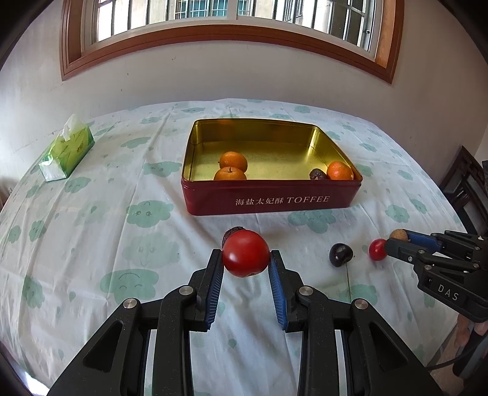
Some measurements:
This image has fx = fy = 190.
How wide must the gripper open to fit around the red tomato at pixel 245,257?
30 mm
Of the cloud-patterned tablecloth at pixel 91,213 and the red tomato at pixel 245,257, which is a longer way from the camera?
The cloud-patterned tablecloth
